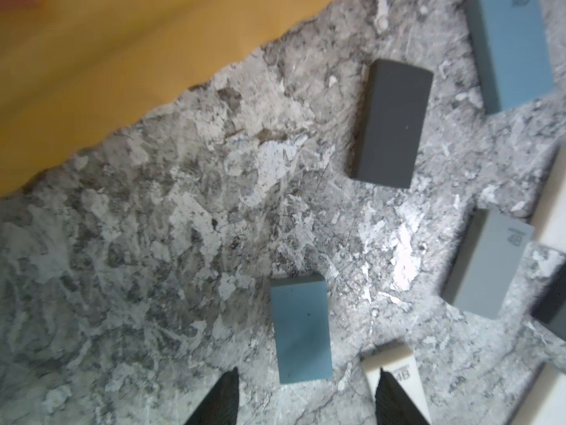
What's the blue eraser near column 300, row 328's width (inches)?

approx. 0.9 in

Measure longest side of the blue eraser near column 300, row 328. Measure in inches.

approx. 1.8 in

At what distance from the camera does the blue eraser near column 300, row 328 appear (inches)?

approx. 4.6 in

